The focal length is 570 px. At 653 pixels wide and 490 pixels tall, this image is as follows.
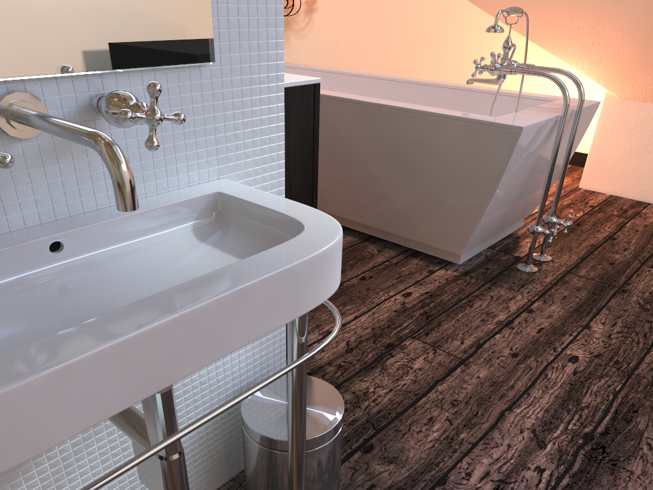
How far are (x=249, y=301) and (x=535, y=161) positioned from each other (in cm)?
191

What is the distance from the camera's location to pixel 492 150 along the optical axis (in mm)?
2049

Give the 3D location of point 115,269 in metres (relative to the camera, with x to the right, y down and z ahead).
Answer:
(-0.29, 0.00, 0.78)

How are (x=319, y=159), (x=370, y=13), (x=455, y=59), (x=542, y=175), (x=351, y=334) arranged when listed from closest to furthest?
(x=351, y=334), (x=542, y=175), (x=319, y=159), (x=455, y=59), (x=370, y=13)

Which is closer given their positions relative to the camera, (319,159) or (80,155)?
(80,155)

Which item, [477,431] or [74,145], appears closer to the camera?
[74,145]

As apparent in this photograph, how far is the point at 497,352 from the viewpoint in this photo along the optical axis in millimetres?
1875

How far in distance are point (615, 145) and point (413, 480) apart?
274 cm

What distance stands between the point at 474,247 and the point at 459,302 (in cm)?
40

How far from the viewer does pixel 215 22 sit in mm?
882

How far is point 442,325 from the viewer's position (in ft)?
6.62

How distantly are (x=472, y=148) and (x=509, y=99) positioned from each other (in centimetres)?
74

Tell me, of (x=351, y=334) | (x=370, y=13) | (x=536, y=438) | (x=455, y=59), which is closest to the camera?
(x=536, y=438)

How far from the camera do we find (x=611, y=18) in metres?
2.85

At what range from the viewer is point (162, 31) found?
31.5 inches

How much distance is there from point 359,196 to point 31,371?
7.12ft

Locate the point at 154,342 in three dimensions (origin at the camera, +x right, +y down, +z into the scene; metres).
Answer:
(-0.17, 0.07, 0.56)

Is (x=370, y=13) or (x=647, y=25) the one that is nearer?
(x=647, y=25)

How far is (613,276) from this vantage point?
7.91 ft

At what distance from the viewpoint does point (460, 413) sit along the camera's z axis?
161cm

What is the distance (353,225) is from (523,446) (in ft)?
4.84

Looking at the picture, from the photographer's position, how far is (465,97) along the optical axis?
9.19ft

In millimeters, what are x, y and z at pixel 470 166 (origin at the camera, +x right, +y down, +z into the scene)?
(542, -382, 2131)
